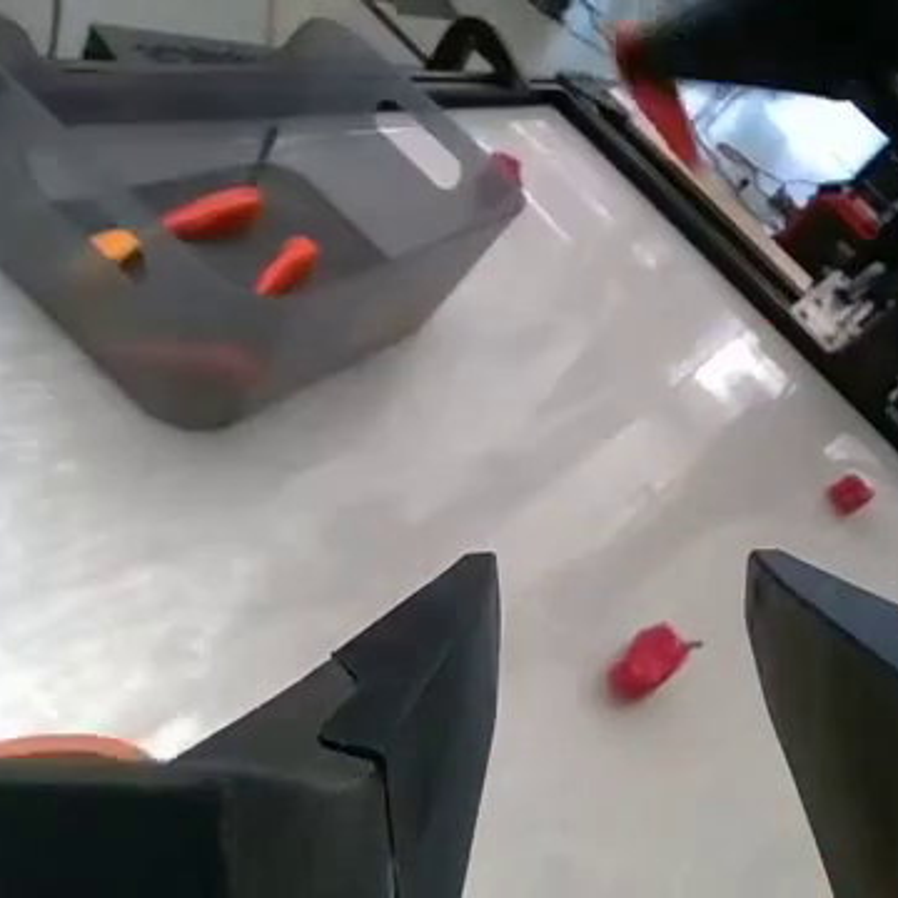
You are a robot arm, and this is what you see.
Q1. The small red pepper @ column 654, row 652 would vanish from the frame earliest under a pan in which direction, left or right?
A1. Left

Q2. Relative to the small red pepper @ column 654, row 652, is the camera's pointing error a rightward one?
A2. No

